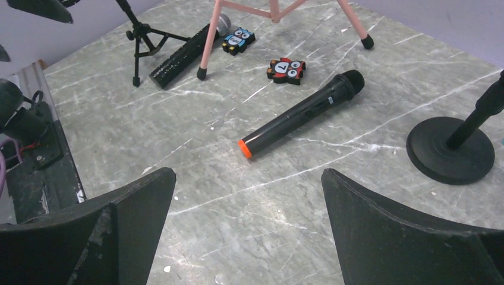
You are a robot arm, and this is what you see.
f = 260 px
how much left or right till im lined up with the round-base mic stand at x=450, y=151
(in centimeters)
28.5 right

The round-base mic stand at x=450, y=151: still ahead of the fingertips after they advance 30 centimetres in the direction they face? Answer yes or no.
no

